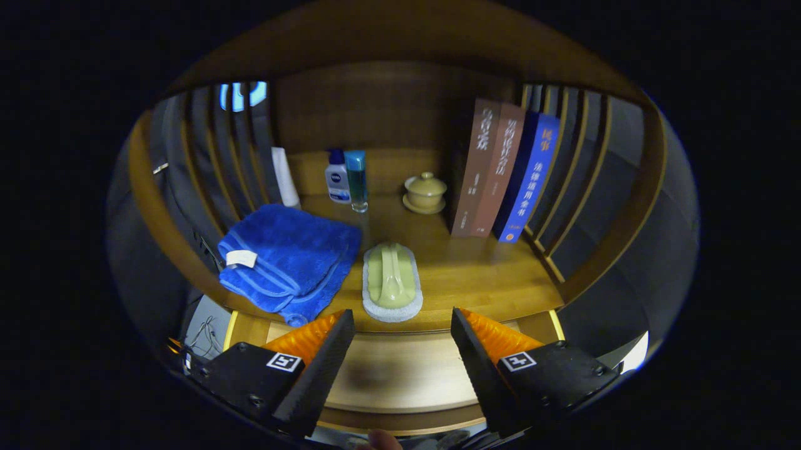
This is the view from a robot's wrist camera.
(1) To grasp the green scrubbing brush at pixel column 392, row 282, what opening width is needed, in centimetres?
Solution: ~7.0 cm
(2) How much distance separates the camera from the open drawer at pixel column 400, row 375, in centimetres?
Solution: ~25.3 cm
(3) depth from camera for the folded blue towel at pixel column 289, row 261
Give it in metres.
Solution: ~0.222 m
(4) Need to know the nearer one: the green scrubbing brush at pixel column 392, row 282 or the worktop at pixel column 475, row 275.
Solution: the green scrubbing brush
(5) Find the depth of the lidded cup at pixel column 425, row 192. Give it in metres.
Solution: ~0.375 m
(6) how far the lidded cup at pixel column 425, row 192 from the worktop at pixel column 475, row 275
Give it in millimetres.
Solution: ~193 mm
